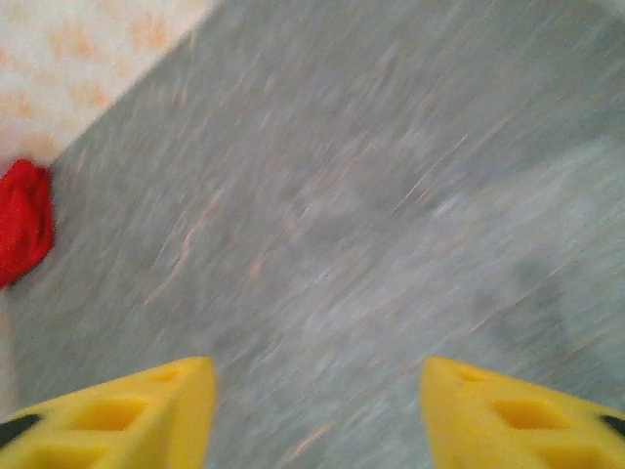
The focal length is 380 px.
Can you tell if the spot at (237, 427) is closer to the camera than the spot at (588, 93)? -> no
Find the distance between the spot at (304, 29) and the spot at (588, 93). No need to be exact. -> 28 centimeters
How far back from the lens is the spot at (304, 29)? No need to be exact. -> 41 centimeters
When you look at this photo, can you tell me which of the two, the spot at (80, 87) or the spot at (408, 277), is positioned farther away from the camera that took it? -> the spot at (80, 87)
Give me the range from the camera to the spot at (395, 285). No need to be exact. -> 33 centimeters
Say the depth of the spot at (430, 119). No need to be exact. -> 33 centimeters
